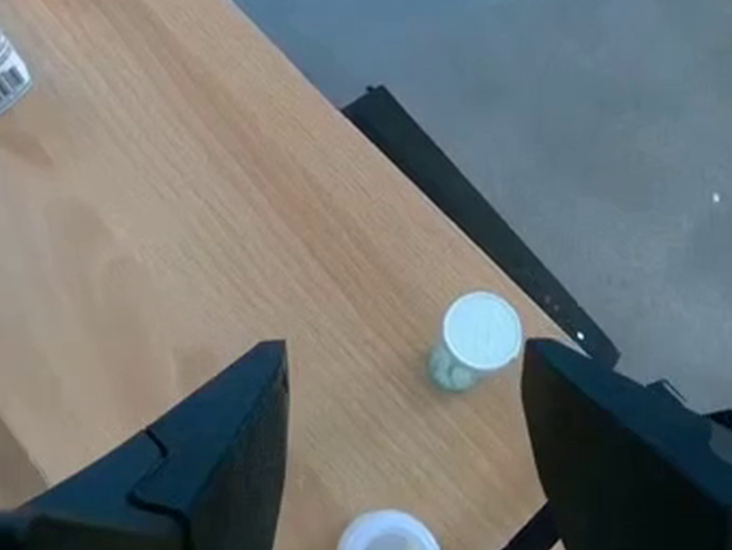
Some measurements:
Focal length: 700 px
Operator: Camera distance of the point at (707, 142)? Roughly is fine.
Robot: Roughly 149 centimeters
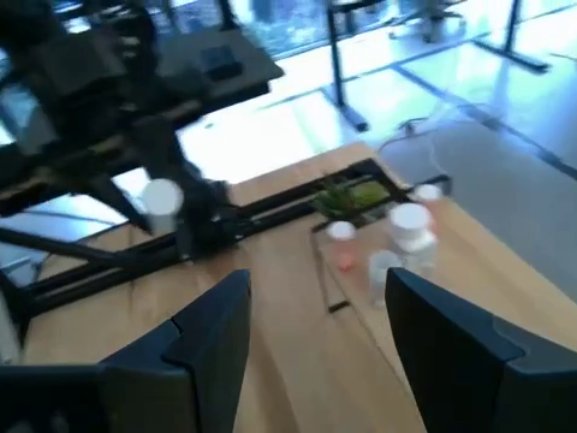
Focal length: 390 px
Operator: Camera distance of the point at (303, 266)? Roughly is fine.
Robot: Roughly 69 centimeters
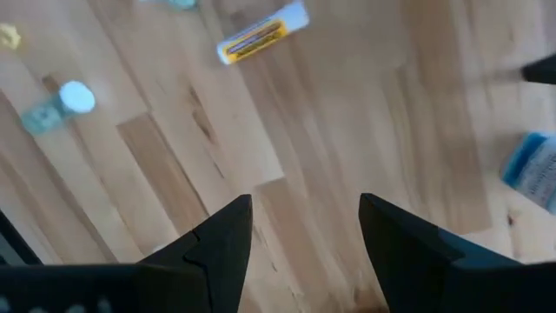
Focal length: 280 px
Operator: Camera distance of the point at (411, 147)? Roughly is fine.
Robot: Roughly 24 centimeters
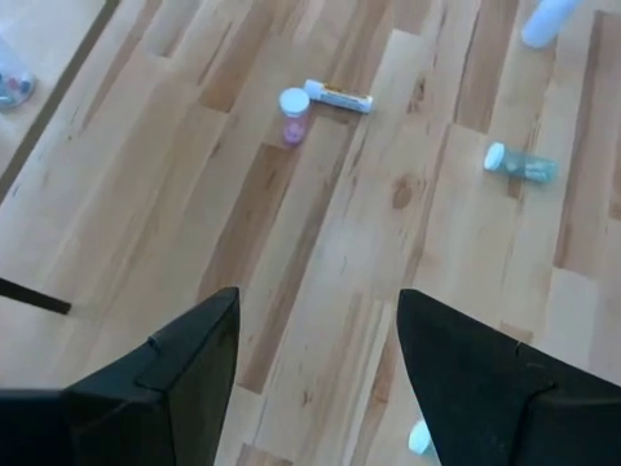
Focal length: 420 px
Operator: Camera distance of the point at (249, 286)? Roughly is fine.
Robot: Roughly 38 centimeters
